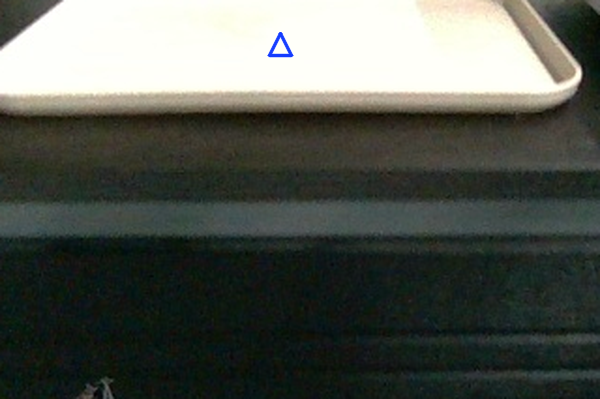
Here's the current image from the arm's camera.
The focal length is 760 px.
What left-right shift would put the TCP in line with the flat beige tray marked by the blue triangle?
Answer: Around 5cm left.
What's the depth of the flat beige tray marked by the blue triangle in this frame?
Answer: It's 45cm away.
